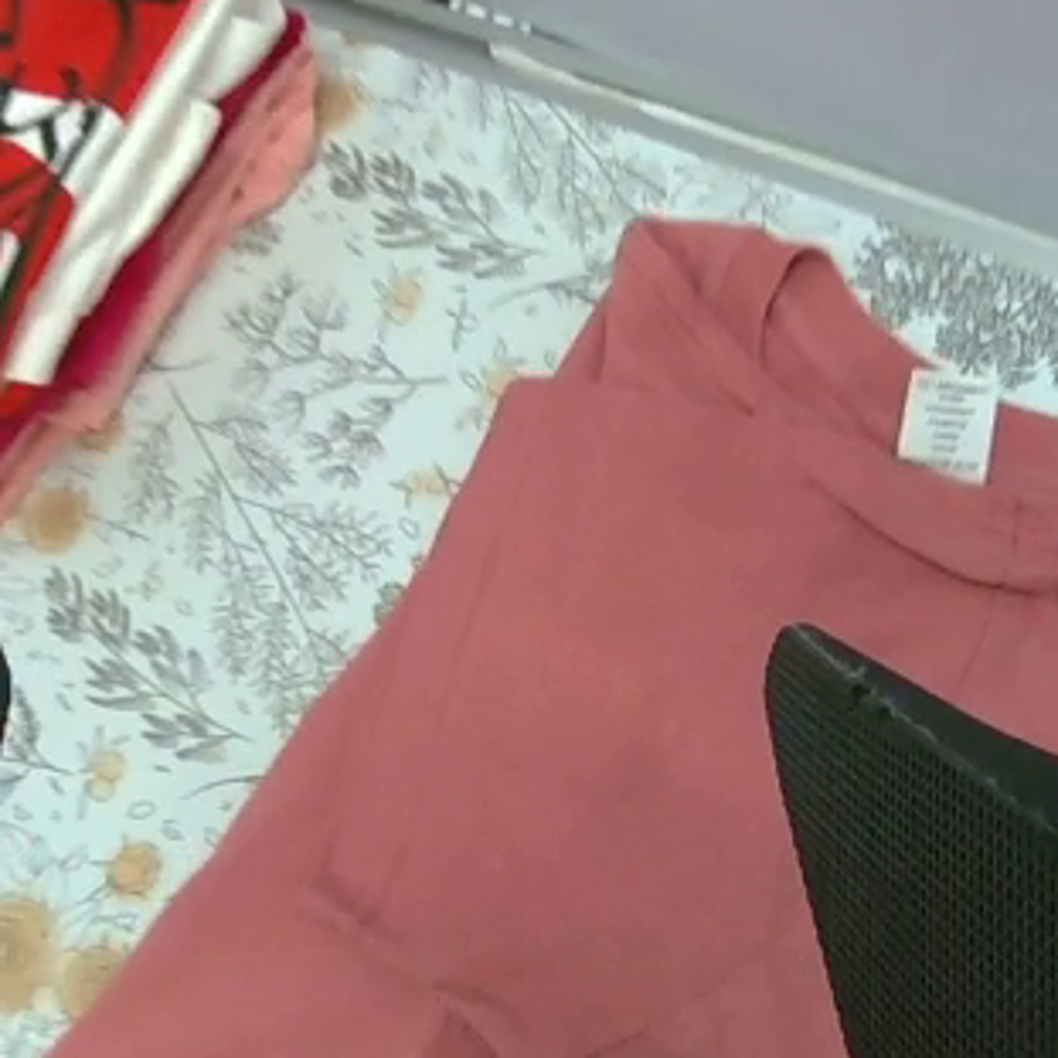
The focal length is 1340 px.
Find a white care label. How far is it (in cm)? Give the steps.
Pixel: (950, 413)
Edge pixels: (940, 470), (959, 376)
Size in pixels = sqrt((959 - 940)^2 + (470 - 376)^2) = 96 px
Actual size ≈ 3.1 cm
Distance from the camera = focal length * actual size / size in pixels = 1340 * 3.1 / 96 = 43.3 cm
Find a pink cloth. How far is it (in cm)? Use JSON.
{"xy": [481, 1012], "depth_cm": 39.4}
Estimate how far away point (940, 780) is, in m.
0.101
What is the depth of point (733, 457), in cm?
43.0
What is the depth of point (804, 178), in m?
0.460
